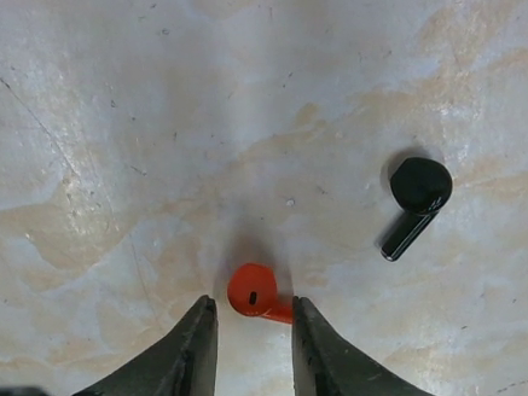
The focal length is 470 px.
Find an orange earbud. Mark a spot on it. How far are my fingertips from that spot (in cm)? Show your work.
Where the fingertips would meet: at (255, 310), depth ≈ 14.9 cm
Orange earbud: at (253, 290), depth ≈ 14.5 cm
Forward = object depth - fingertip depth = 14.5 - 14.9 = -0.4 cm
Right of the fingertips ≈ -0.1 cm
Down from the fingertips ≈ -0.7 cm
Total distance = sqrt(forward^2 + right^2 + down^2) = sqrt((-0.4)^2 + (-0.1)^2 + (-0.7)^2) = 0.8 cm
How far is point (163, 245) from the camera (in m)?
0.147
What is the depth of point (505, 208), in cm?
14.0
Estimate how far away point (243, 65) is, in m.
0.121
